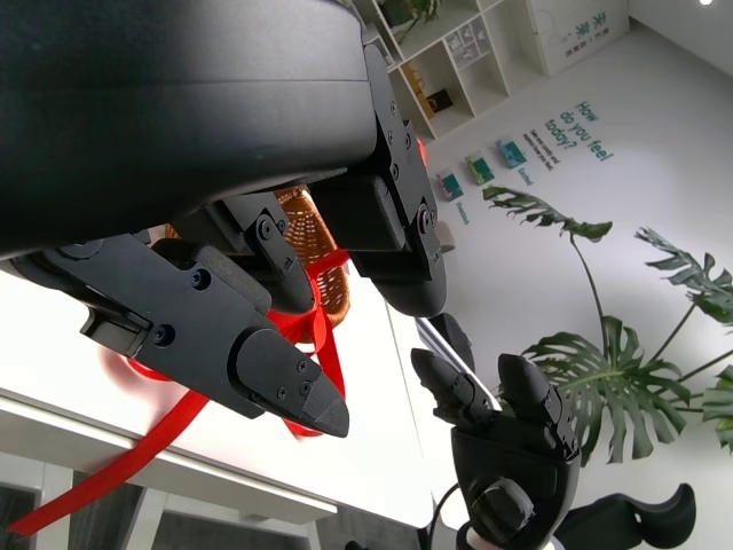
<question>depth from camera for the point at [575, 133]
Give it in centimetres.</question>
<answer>Maybe 348.3 centimetres.</answer>
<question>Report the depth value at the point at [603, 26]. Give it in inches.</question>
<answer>Close to 148.3 inches.</answer>
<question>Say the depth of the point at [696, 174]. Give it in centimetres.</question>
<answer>Roughly 286.0 centimetres.</answer>
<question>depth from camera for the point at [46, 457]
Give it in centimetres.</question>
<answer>The camera is 24.2 centimetres from the point at [46, 457].</answer>
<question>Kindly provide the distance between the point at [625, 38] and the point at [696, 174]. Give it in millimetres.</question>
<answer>I'd say 1578 millimetres.</answer>
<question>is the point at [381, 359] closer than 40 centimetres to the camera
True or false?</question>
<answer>false</answer>
